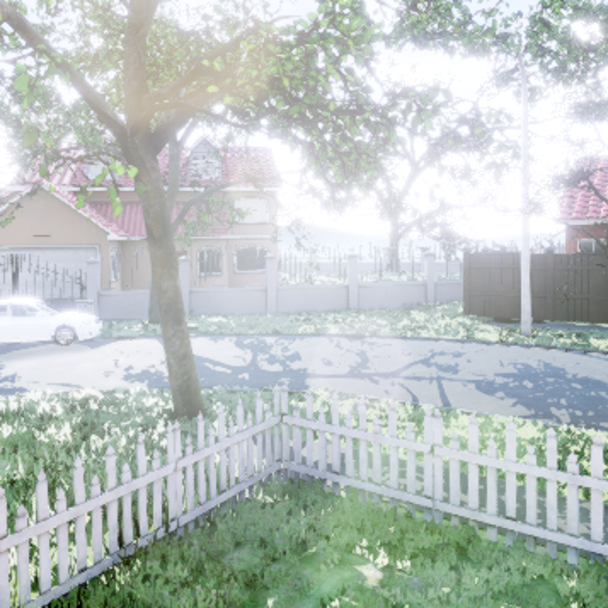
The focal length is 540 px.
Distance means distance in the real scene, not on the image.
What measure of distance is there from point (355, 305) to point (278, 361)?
34.4 feet

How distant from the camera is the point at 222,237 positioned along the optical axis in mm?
30876

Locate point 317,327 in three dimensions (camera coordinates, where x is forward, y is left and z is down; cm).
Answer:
(1984, -49, 80)

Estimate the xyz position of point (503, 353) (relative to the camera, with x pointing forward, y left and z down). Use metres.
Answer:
(15.09, -5.47, 1.31)

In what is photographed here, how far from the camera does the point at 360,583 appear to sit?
15.8ft

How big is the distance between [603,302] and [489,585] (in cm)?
1638

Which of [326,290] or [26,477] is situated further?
[326,290]

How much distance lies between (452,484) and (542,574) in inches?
43.5

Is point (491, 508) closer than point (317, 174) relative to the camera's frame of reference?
Yes

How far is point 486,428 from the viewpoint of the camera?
9.16 m

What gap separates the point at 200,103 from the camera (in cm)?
910

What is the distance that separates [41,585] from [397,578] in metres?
2.90

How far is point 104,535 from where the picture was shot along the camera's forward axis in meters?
5.71

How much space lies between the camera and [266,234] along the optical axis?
33672mm

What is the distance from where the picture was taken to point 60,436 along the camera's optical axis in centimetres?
919

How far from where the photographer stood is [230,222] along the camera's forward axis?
25257 millimetres

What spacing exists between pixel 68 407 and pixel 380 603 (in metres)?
7.28

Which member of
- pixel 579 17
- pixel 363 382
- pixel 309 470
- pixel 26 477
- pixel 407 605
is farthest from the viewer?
pixel 579 17

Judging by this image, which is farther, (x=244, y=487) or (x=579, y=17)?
(x=579, y=17)

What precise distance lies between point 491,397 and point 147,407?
660 centimetres

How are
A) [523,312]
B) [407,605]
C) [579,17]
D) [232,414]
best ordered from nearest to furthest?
[407,605]
[232,414]
[523,312]
[579,17]

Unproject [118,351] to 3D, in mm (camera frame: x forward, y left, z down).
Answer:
(16310, 5492, 1358)

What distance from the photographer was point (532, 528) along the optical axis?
5382mm
